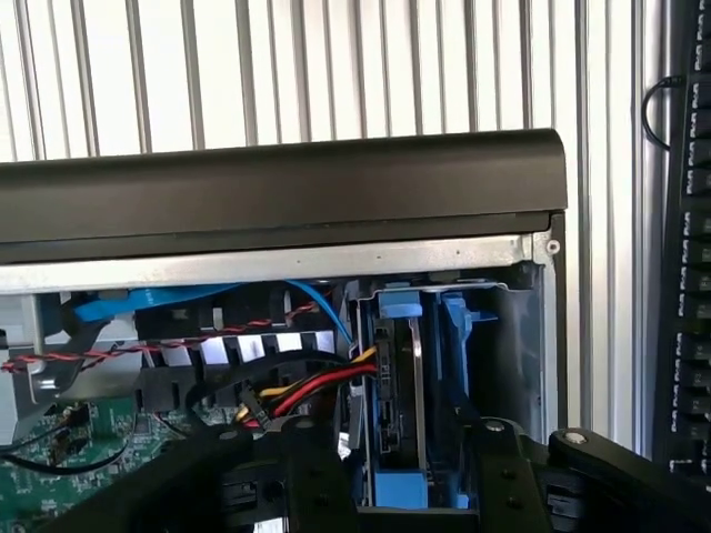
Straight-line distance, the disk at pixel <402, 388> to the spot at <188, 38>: 29.3 centimetres.
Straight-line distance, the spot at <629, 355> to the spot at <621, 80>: 20.7 centimetres.
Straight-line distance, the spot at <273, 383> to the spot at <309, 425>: 13.1 centimetres.
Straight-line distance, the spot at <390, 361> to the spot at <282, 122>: 21.9 centimetres.
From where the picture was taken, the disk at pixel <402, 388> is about 18.0 centimetres away.
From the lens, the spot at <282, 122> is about 32.4 centimetres away.
